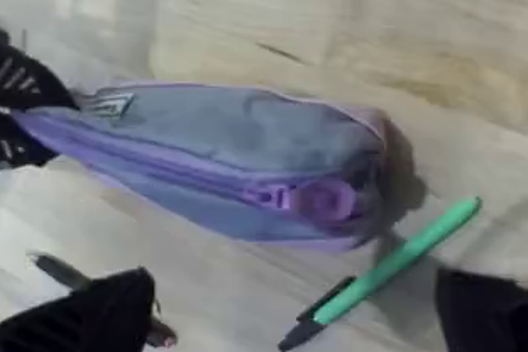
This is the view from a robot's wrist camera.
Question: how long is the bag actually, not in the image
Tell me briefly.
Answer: 18.2 cm.

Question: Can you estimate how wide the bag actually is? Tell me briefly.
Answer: Somewhere near 7.4 cm.

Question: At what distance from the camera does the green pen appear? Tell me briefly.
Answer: That's 34.9 cm.

